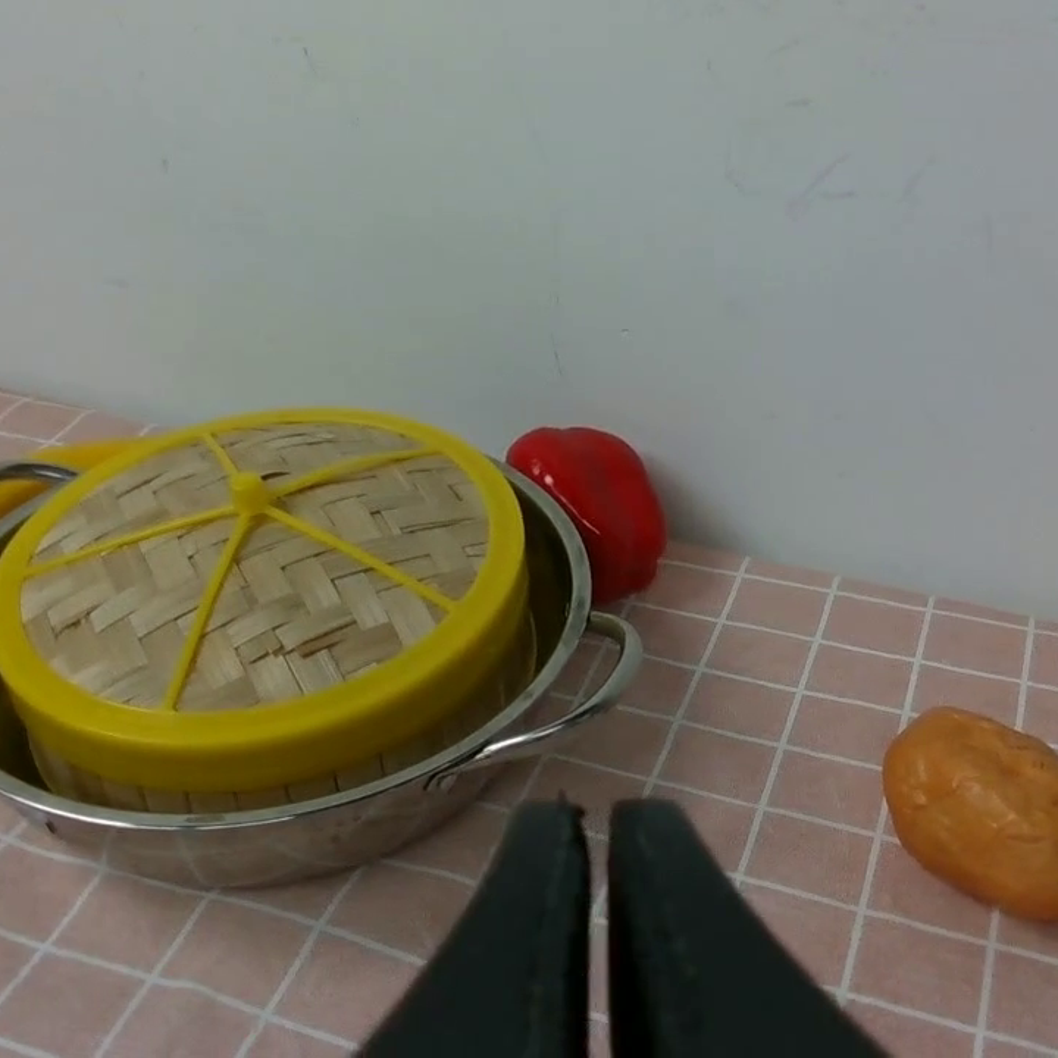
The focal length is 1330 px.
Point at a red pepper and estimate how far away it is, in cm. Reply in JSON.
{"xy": [581, 465], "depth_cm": 66.8}
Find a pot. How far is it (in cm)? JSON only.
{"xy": [209, 850], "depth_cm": 48.6}
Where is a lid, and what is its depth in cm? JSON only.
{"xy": [254, 600], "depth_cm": 52.5}
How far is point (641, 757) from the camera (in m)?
0.593
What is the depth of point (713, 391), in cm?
68.2
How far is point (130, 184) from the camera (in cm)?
76.2
